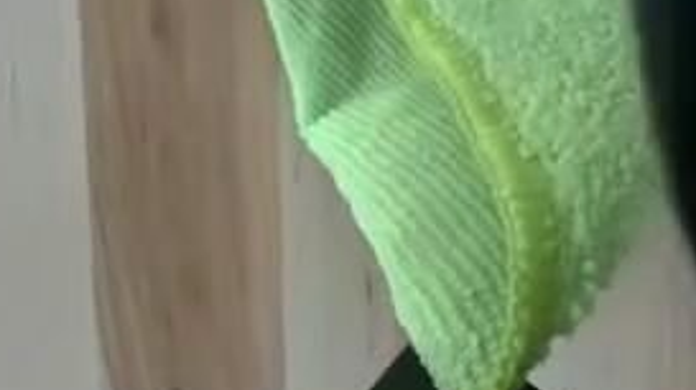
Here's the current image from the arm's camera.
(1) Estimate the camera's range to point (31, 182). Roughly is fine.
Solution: 19 centimetres
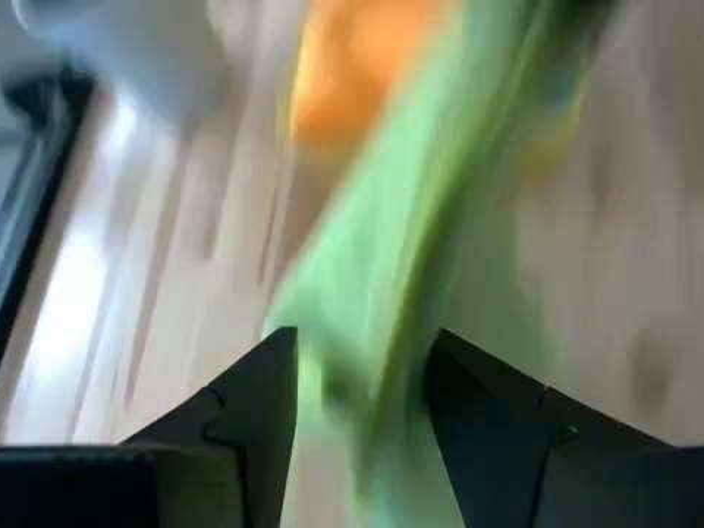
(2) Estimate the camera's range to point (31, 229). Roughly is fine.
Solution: 43 centimetres
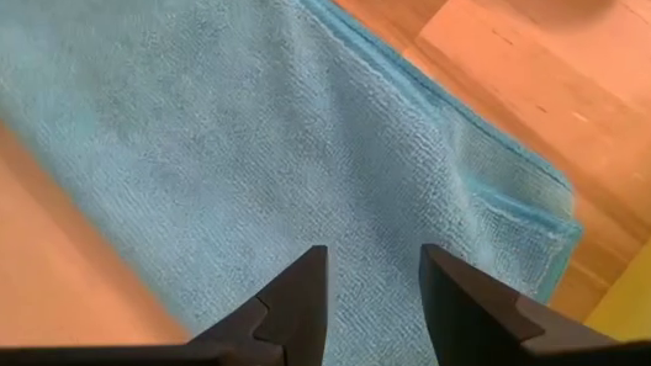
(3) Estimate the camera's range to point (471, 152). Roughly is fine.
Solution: 17 centimetres
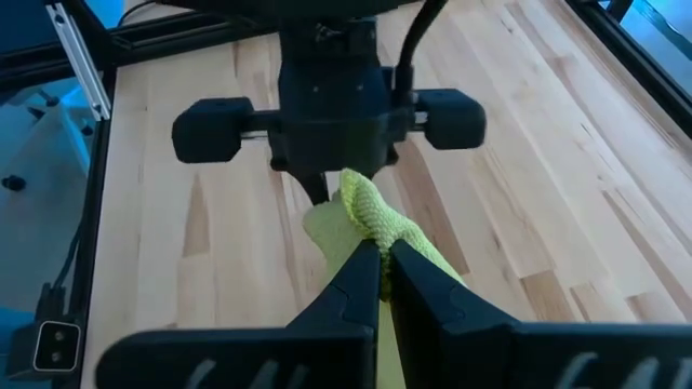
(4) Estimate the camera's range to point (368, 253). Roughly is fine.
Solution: 9 centimetres
